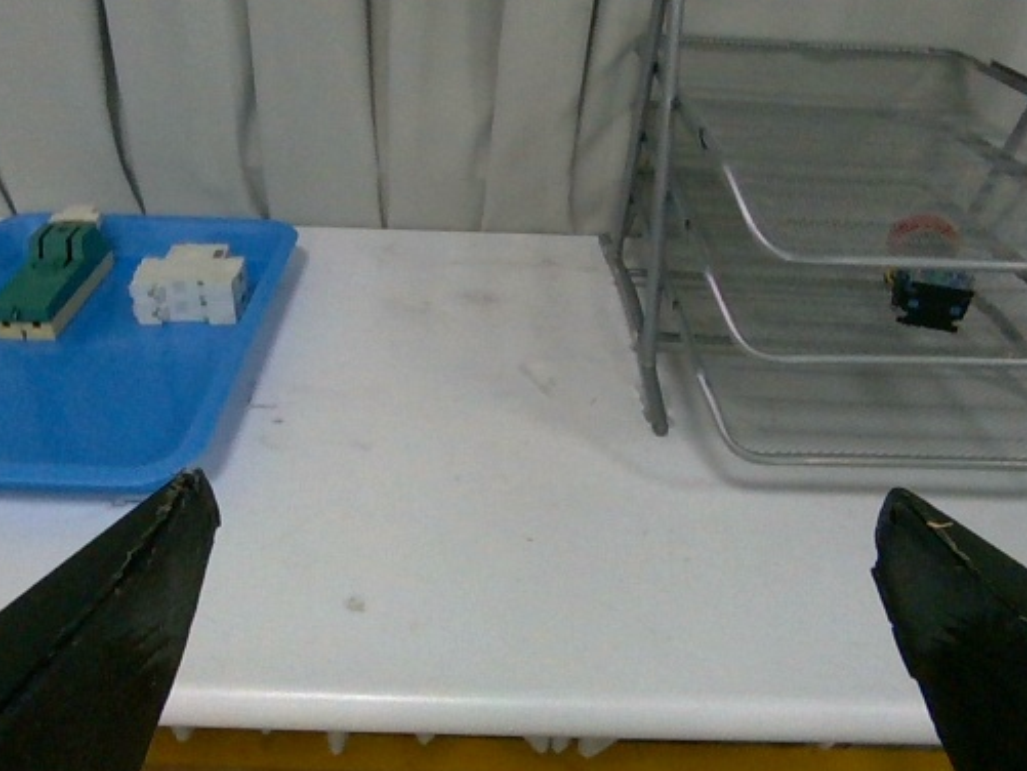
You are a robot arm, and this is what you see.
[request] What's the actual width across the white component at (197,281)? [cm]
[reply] roughly 8.5 cm
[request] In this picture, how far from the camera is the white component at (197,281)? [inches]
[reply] roughly 24.3 in
